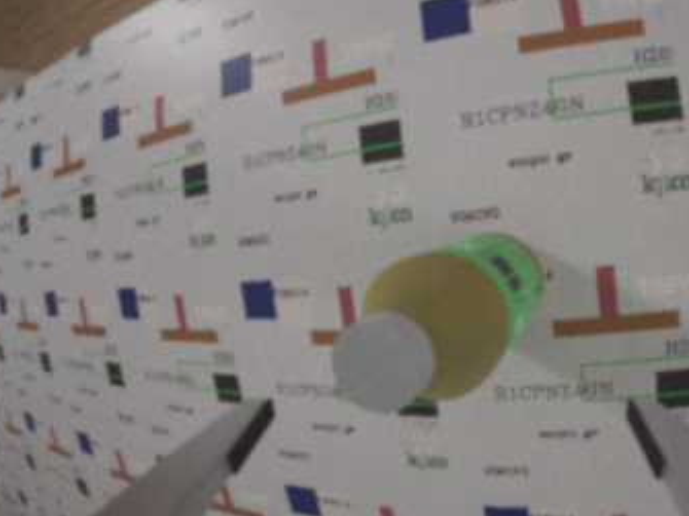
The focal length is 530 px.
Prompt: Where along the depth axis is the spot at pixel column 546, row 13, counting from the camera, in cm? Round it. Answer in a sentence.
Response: From where the picture was taken, the spot at pixel column 546, row 13 is about 25 centimeters away.

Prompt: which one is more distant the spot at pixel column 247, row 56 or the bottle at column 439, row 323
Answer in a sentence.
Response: Comparing the bottle at column 439, row 323 and the spot at pixel column 247, row 56, the more distant object is the spot at pixel column 247, row 56.

